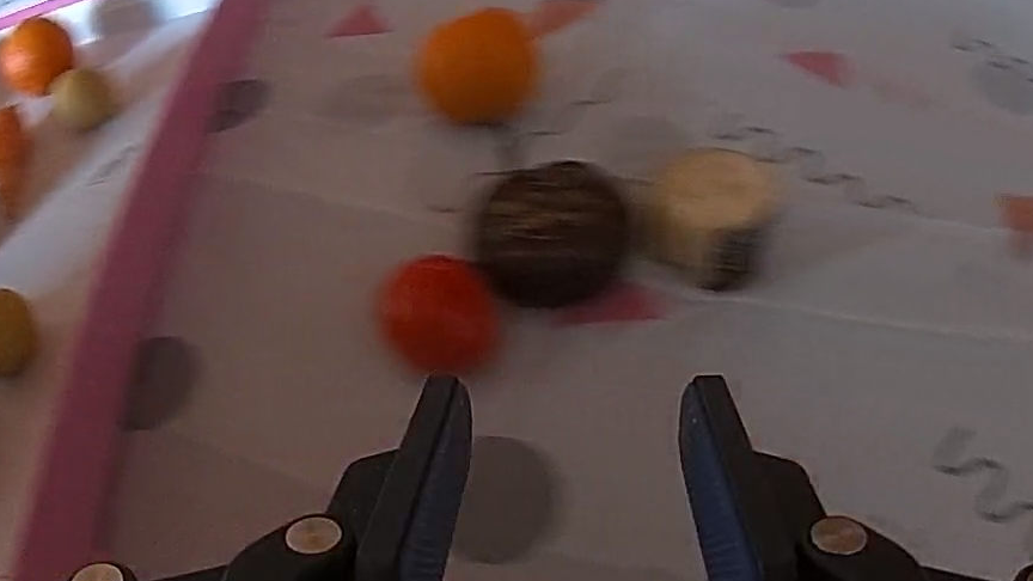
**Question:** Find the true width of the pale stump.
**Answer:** Something like 34 millimeters.

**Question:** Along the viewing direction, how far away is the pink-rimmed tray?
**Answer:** I'd estimate 185 millimeters.

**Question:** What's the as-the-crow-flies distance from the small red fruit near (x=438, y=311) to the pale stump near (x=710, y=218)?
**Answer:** ~72 millimeters

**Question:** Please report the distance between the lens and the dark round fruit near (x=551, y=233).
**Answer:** I'd say 186 millimeters.

